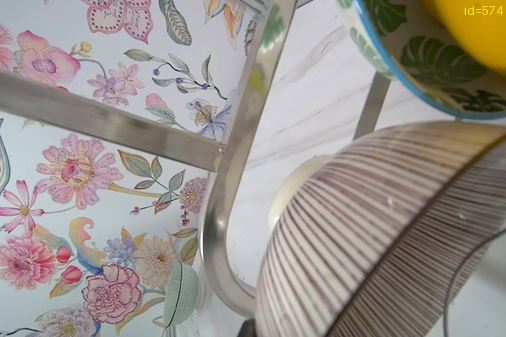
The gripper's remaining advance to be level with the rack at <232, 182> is 2 inches.
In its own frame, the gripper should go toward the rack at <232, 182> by 1 inch to the left and 1 inch up.
